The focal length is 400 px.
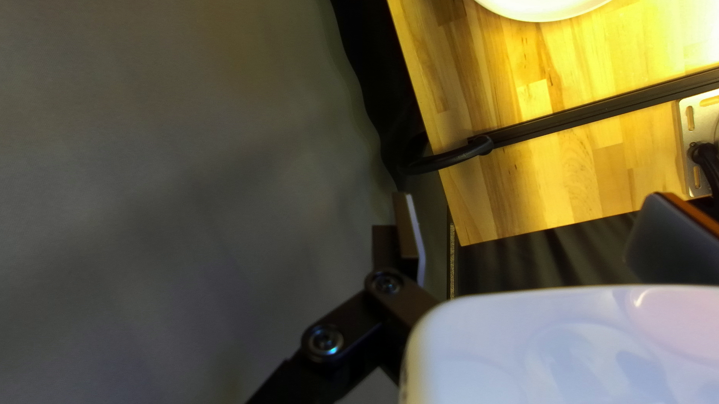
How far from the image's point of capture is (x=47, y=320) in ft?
0.63

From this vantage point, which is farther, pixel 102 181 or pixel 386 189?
pixel 386 189

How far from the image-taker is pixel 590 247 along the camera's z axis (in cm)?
49.6

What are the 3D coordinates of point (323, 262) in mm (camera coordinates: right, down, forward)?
(-32, 55, 376)

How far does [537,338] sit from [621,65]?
471mm

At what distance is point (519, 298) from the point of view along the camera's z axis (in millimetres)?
79

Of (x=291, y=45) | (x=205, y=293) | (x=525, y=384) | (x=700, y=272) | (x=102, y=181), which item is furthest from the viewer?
(x=291, y=45)

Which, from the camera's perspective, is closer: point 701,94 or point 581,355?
point 581,355

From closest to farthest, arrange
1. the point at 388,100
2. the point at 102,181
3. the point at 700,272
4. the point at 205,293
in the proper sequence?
the point at 700,272 < the point at 102,181 < the point at 205,293 < the point at 388,100

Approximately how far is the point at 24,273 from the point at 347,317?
17.6 cm

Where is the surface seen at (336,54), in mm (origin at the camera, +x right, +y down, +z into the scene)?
(-26, -178, 477)

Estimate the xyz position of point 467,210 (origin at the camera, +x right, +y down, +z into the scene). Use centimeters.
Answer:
(14.4, 0.9, 52.7)

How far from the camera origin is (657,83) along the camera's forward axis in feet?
1.42

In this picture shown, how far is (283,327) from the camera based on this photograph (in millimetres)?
317

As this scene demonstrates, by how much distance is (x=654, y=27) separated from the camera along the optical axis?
0.41m

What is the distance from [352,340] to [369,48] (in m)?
0.43

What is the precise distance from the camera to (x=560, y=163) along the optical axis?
1.600ft

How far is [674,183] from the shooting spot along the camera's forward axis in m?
0.48

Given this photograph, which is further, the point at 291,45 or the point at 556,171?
the point at 556,171

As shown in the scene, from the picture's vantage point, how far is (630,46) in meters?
0.42

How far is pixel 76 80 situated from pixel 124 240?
0.306ft

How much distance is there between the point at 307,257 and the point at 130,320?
159 mm

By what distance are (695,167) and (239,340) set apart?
0.52 m
